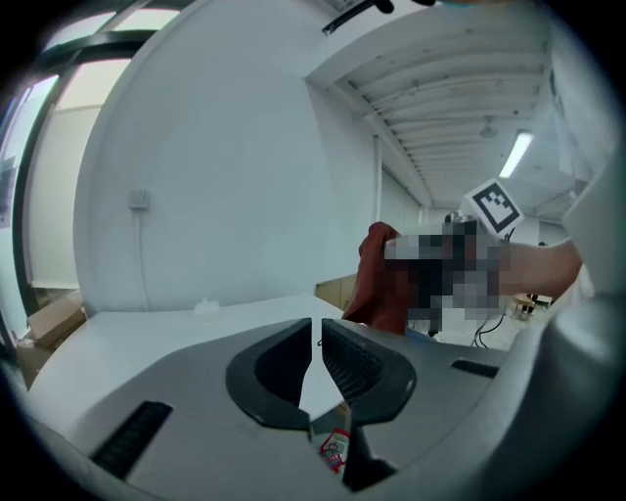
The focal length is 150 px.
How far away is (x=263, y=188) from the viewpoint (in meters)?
0.768

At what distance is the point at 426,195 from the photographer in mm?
3572

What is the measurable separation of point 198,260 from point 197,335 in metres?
0.348

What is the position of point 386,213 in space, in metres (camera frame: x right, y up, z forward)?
(1.268, 0.624, 2.397)

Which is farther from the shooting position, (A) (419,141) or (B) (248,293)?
(A) (419,141)

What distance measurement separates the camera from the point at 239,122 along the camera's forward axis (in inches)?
23.75

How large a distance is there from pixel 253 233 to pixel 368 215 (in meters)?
1.280

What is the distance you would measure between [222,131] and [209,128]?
0.222ft

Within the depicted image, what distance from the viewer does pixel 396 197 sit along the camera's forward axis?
2676mm

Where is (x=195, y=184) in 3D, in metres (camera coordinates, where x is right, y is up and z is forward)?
(-0.555, 0.303, 0.544)

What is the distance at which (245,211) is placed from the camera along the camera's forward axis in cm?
72.0

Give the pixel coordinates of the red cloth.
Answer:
(382,284)

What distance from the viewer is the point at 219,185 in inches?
24.31

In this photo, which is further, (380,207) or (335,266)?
(380,207)

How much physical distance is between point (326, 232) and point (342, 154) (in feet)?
2.455

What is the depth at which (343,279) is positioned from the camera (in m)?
1.382

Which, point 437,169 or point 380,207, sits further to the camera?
point 437,169

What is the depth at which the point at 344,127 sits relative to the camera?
1.166 meters
